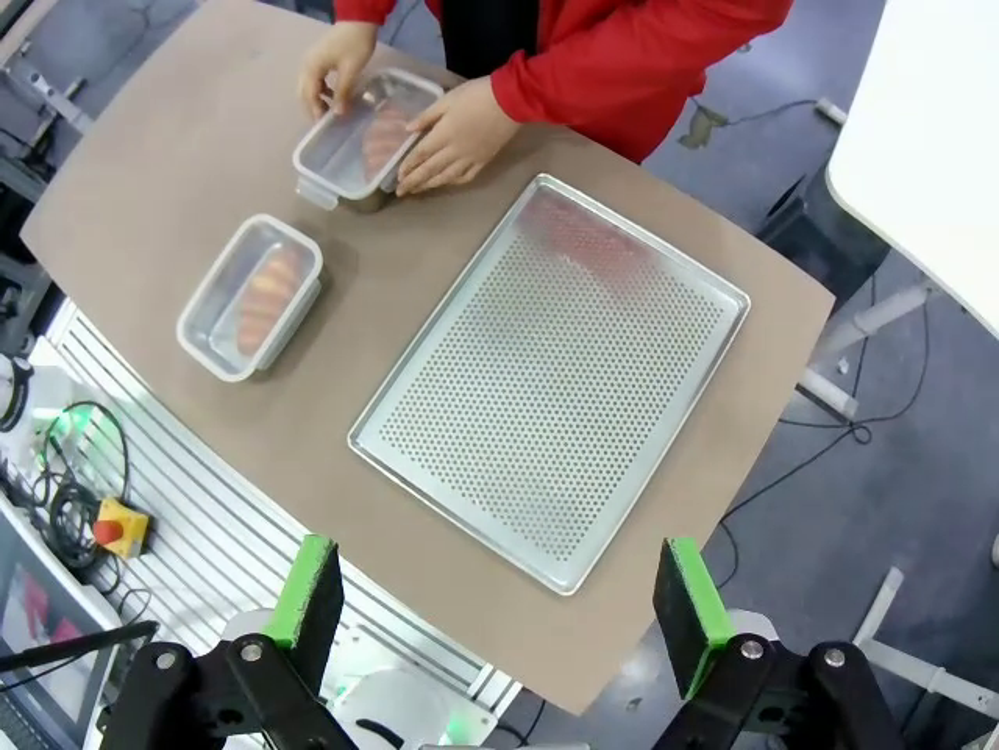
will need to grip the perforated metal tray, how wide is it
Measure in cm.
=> 30.7 centimeters wide.
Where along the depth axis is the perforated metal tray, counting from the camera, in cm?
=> It's roughly 62.8 centimeters from the lens.
